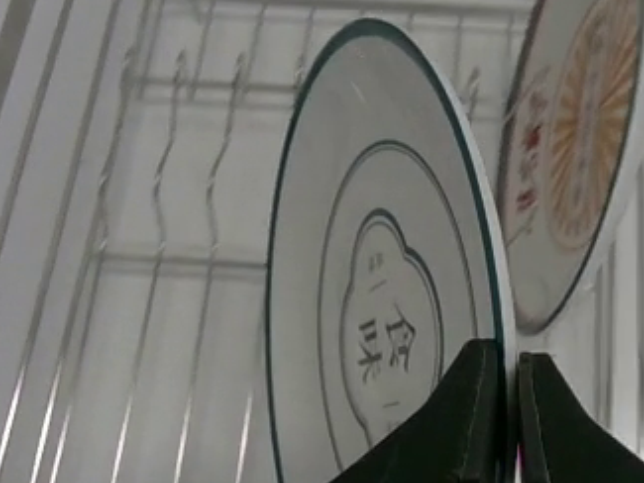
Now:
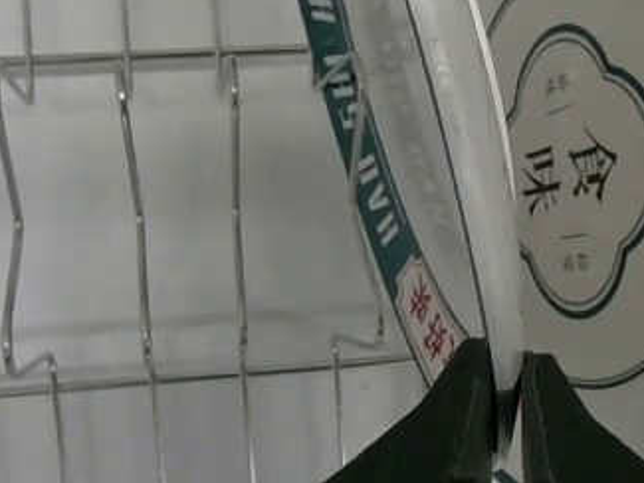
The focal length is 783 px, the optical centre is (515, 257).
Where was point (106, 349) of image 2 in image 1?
[246, 264]
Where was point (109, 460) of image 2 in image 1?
[231, 334]
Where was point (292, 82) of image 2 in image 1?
hidden
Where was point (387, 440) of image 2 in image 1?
on the gripper
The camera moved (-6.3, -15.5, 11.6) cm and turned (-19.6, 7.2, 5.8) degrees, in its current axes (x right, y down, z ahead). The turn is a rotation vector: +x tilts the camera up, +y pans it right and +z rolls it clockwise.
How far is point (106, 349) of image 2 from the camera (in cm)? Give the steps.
Match in image 1: (246, 264)
Lens distortion: small
Corrected for the turn = (246, 264) rotated by (19.6, -7.2, -5.8) degrees = (99, 15)
Disparity in y = 15 - 349 = -334 px
Pixels from centre = 15 - 257 = -242 px
Depth = (focal length · move down - pixels from centre · move ahead) / disparity = (783 · (-15.5) - (-242) · 11.6) / (-334) = (-12136.5 - (-2807.2)) / (-334) = -9329.3 / (-334) = 27.9 cm
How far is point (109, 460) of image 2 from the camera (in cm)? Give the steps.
Match in image 1: (231, 334)
Lens distortion: small
Corrected for the turn = (231, 334) rotated by (19.6, -7.2, -5.8) degrees = (102, 95)
Disparity in y = 95 - 460 = -365 px
Pixels from centre = 95 - 257 = -162 px
Depth = (focal length · move down - pixels from centre · move ahead) / disparity = (783 · (-15.5) - (-162) · 11.6) / (-365) = (-12136.5 - (-1879.2)) / (-365) = -10257.3 / (-365) = 28.1 cm
